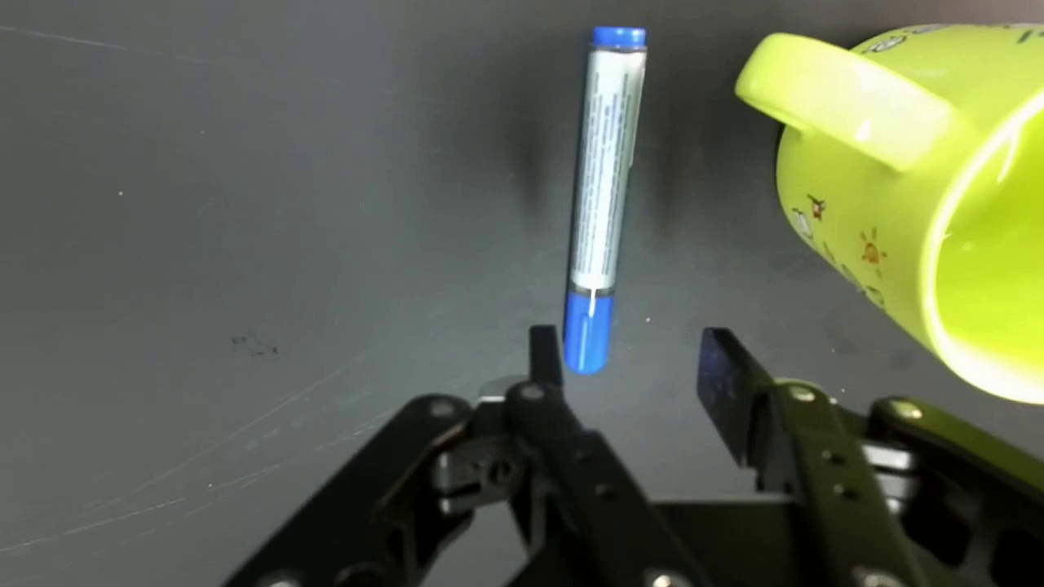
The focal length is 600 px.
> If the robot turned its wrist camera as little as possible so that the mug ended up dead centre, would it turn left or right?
right
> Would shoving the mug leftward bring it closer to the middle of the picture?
yes
